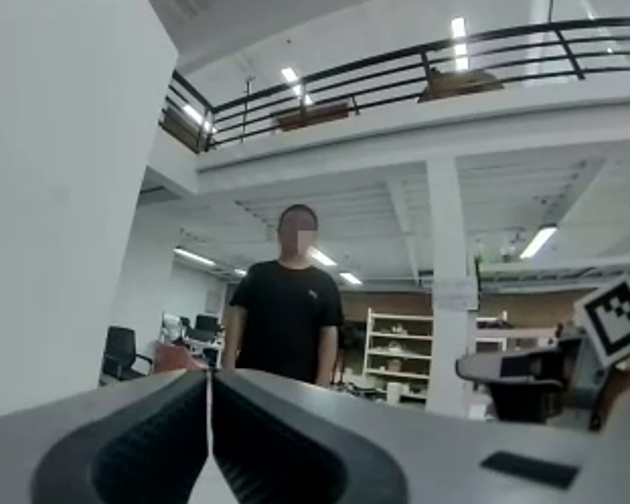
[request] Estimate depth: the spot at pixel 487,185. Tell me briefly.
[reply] Roughly 3.20 m.
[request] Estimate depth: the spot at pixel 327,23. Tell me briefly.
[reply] Roughly 4.78 m.
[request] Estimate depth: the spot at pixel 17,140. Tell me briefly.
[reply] Roughly 0.43 m.
